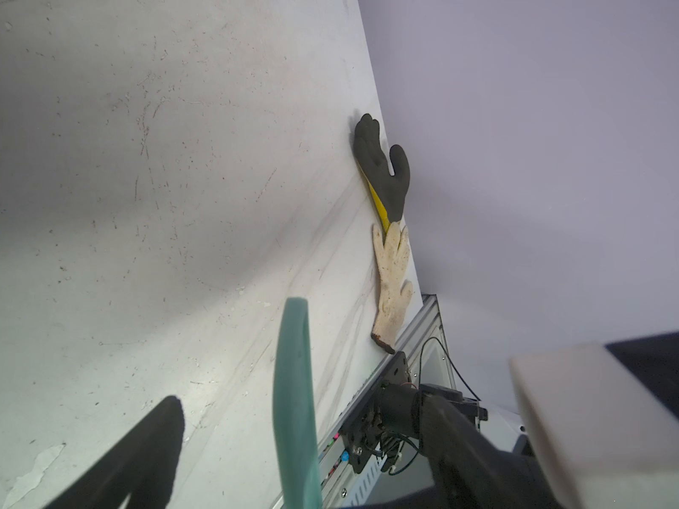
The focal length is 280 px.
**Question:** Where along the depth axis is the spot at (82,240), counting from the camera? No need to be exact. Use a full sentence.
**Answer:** Measured from the camera, the spot at (82,240) is 19 cm away.

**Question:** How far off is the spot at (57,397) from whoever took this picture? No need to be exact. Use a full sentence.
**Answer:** Measured from the camera, the spot at (57,397) is 17 cm away.

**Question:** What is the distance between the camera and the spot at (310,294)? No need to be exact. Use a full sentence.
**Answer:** The estimated depth of the spot at (310,294) from the camera is 37 cm.

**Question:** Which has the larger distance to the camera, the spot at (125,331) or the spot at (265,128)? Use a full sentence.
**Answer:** In this photo, of the spot at (125,331) and the spot at (265,128), the more distant one is the spot at (265,128).

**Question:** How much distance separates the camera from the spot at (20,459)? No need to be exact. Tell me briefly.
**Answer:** The spot at (20,459) is at a depth of 15 cm.

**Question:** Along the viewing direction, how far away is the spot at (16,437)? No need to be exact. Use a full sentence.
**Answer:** The distance from the camera to the spot at (16,437) is 15 cm.

